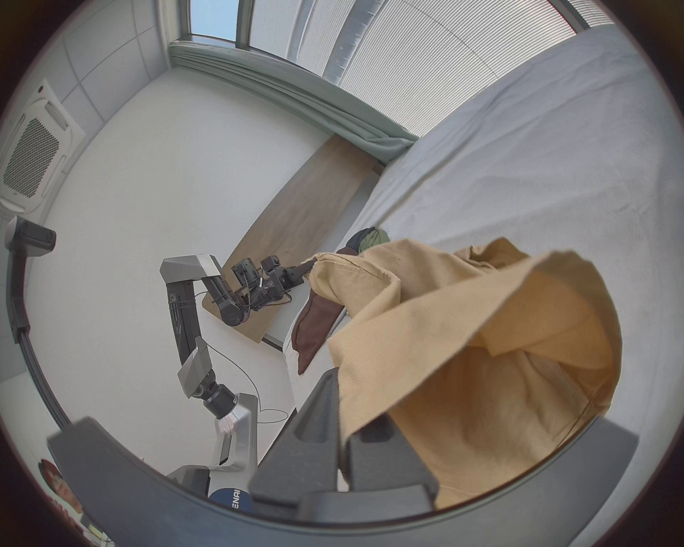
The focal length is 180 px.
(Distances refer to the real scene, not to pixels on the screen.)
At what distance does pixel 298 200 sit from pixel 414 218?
0.814 m

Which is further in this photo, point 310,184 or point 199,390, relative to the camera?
point 310,184

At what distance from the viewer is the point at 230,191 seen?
38.42 inches

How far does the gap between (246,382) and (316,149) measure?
160.4 cm

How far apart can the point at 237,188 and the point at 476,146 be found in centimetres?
120.1

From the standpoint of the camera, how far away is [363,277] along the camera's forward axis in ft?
0.831

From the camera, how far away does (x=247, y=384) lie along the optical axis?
35.65 inches

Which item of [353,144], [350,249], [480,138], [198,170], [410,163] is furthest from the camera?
[353,144]

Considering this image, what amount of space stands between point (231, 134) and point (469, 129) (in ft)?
4.640

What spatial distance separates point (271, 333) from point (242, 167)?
1065 millimetres

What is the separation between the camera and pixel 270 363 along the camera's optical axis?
0.963m

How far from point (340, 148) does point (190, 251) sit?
3.925 feet

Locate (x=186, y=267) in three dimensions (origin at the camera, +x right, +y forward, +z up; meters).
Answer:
(-0.374, 0.364, 0.013)

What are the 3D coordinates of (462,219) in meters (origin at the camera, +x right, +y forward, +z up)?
(0.212, 0.281, 0.094)

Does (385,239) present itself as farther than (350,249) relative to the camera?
No

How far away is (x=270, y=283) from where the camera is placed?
0.410m

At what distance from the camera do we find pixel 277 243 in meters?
1.000

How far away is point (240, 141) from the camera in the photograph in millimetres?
1010

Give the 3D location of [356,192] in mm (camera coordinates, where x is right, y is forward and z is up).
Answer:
(101, 1206, 559)

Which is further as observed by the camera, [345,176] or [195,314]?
[345,176]

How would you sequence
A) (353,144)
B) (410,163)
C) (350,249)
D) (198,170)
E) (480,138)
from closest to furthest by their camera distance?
(480,138)
(350,249)
(410,163)
(198,170)
(353,144)

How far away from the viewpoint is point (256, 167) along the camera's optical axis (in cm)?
104.1

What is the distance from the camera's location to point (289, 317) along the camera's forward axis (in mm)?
1021
